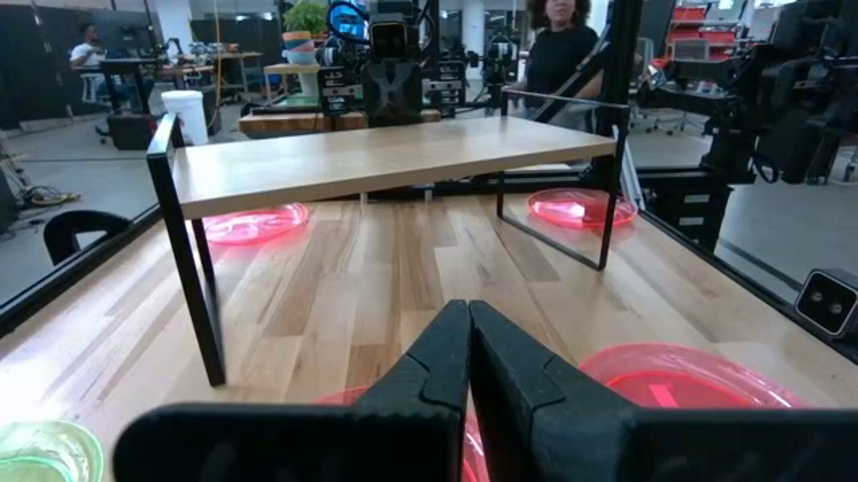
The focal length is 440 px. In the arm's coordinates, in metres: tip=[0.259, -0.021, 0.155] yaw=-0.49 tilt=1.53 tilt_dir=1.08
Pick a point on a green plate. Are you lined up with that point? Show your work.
Green plate: pixel (48, 449)
Spot straight below the gripper: below the picture
Offset right in the picture ~ -0.268 m
Offset up in the picture ~ 0.116 m
Picture right, in the arm's axes = (cos(yaw), sin(yaw)) = (cos(-0.49), sin(-0.49)) = (0.882, -0.471)
Picture up, in the arm's axes = (-sin(yaw), cos(yaw)) = (0.471, 0.882)
Move = offset right * picture right + offset up * picture up = -0.268 * (0.882, -0.471) + 0.116 * (0.471, 0.882) = (-0.182, 0.229) m
Goal = tip + move = (0.259, -0.021) + (-0.182, 0.229) = (0.077, 0.208) m
Distance to move = sqrt((-0.182)**2 + 0.229**2) = 0.293 m
Lined up (within 0.02 m)? 0.293 >= 0.02, so no
